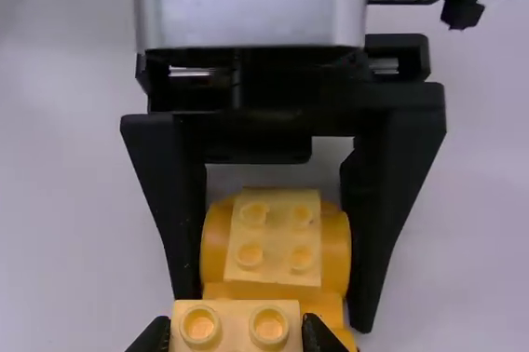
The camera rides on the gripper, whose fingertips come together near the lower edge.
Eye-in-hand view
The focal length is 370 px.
Distance from the claw tips to the separate yellow brick at (233, 351) is estimated at 0.011 m.
